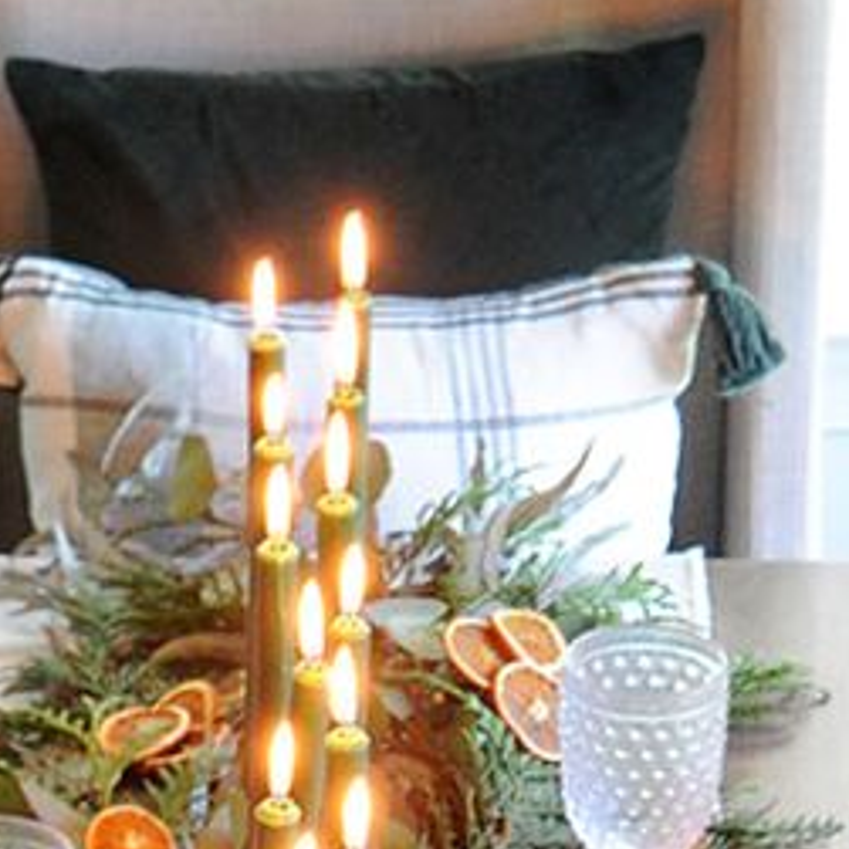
the dark green velvet pillow depth estimate:
433 centimeters
